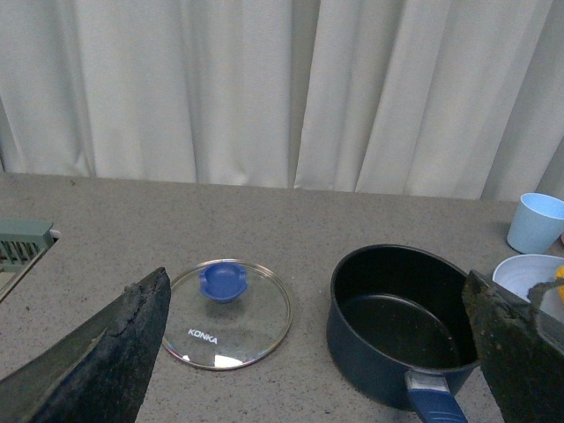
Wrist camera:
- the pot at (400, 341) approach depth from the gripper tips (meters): 0.21
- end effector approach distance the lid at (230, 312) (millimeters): 244
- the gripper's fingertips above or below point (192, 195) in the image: below
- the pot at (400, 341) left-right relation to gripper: right
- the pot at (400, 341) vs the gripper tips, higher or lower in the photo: lower
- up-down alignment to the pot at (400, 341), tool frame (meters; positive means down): 0.27
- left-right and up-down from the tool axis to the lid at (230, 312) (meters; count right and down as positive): -0.07, 0.26
